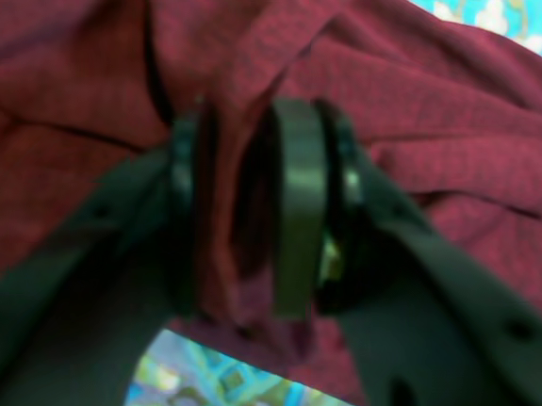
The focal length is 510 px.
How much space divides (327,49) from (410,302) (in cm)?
10.2

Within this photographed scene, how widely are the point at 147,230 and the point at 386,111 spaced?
0.099 metres

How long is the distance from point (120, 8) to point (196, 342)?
10.9 cm

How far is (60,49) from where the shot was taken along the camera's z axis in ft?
0.469

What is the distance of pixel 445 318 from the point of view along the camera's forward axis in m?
0.067

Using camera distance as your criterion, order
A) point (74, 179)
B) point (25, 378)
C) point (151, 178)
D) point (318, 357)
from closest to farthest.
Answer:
point (25, 378) < point (151, 178) < point (74, 179) < point (318, 357)

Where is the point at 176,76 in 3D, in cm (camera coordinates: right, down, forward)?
(-2.7, -3.6, 14.3)

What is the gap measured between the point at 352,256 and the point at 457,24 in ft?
0.401

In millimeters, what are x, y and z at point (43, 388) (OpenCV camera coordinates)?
(-27, 22, 62)

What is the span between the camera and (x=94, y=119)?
146 mm

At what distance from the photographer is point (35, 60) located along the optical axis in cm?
14.2

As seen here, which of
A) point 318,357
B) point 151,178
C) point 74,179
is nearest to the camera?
point 151,178

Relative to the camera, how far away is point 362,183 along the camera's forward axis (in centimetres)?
9.1

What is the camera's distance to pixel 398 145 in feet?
0.515

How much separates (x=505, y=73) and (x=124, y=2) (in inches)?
5.12

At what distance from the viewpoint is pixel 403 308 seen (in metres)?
0.078

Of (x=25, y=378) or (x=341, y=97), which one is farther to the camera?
(x=341, y=97)

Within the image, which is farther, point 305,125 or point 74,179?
point 74,179

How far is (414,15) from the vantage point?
6.78 inches

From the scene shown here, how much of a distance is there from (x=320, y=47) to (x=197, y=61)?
3.9 cm

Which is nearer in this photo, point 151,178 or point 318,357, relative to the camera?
point 151,178

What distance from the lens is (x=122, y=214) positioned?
8.4 cm

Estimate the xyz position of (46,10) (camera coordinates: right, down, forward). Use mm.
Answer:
(-64, -55, 142)
